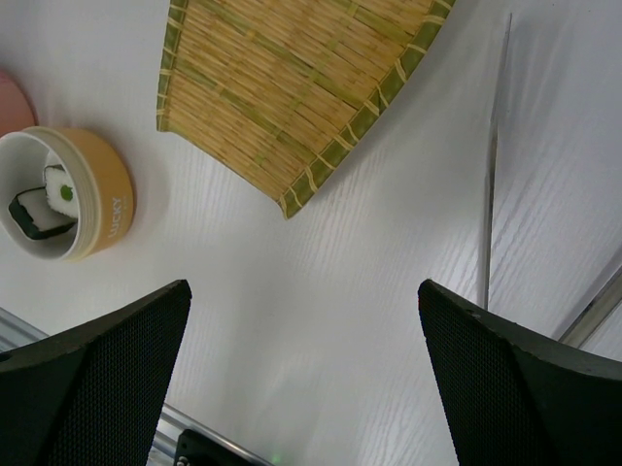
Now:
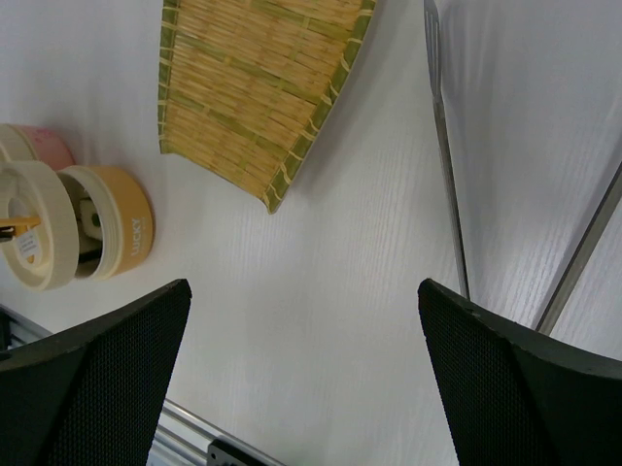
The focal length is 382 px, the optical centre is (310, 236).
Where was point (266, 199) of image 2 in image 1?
[283, 202]
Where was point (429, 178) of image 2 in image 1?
[460, 202]
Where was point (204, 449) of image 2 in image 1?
[175, 439]
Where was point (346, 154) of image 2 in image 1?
[374, 163]
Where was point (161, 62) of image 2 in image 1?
[170, 23]
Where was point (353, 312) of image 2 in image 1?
[356, 322]
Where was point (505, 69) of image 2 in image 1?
[563, 106]
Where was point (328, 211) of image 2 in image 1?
[344, 218]
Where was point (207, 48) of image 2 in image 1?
[227, 15]
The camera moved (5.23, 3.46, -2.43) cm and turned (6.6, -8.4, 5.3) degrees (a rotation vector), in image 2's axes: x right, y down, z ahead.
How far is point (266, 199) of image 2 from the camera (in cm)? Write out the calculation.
Match in image 1: (283, 202)
Lens distortion: small
With the camera's turn undone = (283, 202) rotated by (-6.6, 8.4, -5.3) degrees = (338, 246)
Disparity in x = 338 − 266 = 72 px
Pixels from centre = 338 − 310 = 28 px
Depth = (focal length × move right − pixels from centre × move ahead) / disparity = (382 × 5.23 − 28 × (-2.43)) / 72 = (1997.86 − (-68.04)) / 72 = 2065.9 / 72 = 28.7 cm
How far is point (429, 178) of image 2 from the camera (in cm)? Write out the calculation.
Match in image 1: (460, 202)
Lens distortion: small
With the camera's turn undone = (460, 202) rotated by (-6.6, 8.4, -5.3) degrees = (526, 228)
Disparity in x = 526 − 429 = 97 px
Pixels from centre = 526 − 310 = 216 px
Depth = (focal length × move right − pixels from centre × move ahead) / disparity = (382 × 5.23 − 216 × (-2.43)) / 97 = (1997.86 − (-524.88)) / 97 = 2522.74 / 97 = 26.0 cm
